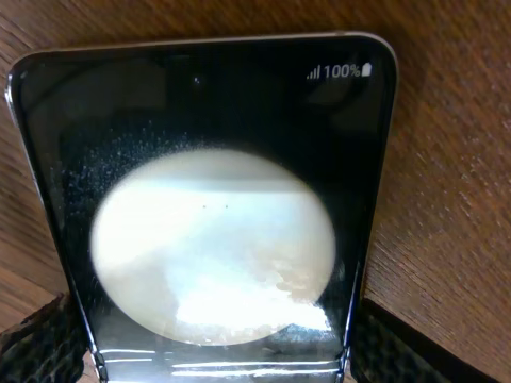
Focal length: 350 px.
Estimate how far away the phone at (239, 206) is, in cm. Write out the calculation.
True size ≈ 7.6 cm
Edge pixels: (45, 206), (374, 206)
Size in pixels = 374 − 45 = 329 px
Distance = focal length × true size / size in pixels = 350 × 7.6 / 329 = 8.1 cm
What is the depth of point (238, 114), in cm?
7.0
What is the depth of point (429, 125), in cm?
7.8
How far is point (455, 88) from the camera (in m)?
0.075
